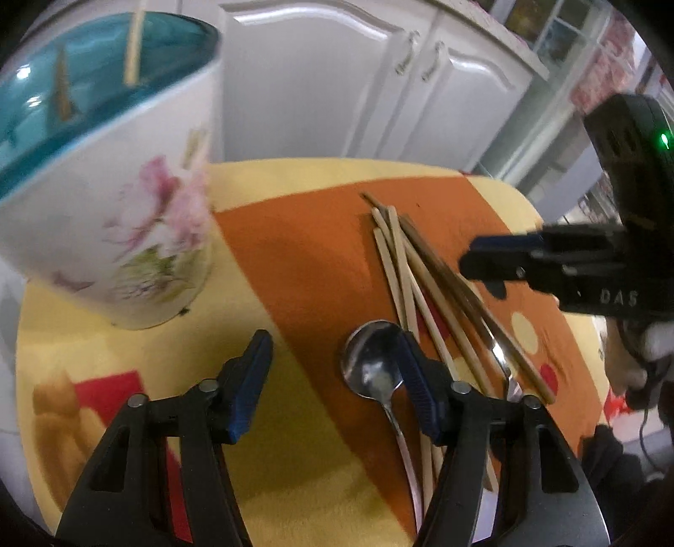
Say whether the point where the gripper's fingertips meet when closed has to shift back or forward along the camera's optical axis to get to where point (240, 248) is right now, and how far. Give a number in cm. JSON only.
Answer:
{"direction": "forward", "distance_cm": 2.1}

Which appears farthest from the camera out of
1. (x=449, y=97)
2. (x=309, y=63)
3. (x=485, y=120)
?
(x=485, y=120)

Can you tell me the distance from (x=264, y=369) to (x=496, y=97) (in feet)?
2.706

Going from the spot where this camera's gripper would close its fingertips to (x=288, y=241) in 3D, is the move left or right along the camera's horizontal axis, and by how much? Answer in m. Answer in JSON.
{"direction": "left", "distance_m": 0.028}

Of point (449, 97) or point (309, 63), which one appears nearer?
point (309, 63)

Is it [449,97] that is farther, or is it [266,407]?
[449,97]

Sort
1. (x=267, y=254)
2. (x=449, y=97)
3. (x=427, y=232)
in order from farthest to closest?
(x=449, y=97), (x=427, y=232), (x=267, y=254)

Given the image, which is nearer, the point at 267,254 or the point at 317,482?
the point at 317,482

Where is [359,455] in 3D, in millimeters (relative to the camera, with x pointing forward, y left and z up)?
(108, -14, -91)

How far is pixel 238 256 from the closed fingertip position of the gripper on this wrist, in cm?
7.5

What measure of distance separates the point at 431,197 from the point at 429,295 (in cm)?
10.7

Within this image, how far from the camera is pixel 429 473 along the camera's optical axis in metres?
0.104

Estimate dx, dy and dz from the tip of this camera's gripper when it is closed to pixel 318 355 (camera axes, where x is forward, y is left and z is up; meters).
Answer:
(0.000, 0.008, -0.007)

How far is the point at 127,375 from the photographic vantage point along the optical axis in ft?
0.321

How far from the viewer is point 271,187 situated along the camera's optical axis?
182 mm

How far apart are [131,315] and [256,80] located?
427 millimetres

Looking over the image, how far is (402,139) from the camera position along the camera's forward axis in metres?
0.582

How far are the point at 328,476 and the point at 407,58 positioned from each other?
607mm

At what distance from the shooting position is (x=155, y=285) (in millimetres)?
88

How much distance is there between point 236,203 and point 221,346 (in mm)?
99

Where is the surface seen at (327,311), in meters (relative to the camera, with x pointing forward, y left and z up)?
(0.145, 0.003, -0.020)

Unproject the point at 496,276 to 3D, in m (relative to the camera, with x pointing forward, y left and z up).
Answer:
(0.127, -0.092, -0.001)

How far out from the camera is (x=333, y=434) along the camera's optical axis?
0.112 meters

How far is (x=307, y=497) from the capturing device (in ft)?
0.301

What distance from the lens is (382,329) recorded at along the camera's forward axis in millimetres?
127

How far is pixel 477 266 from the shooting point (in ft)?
0.441
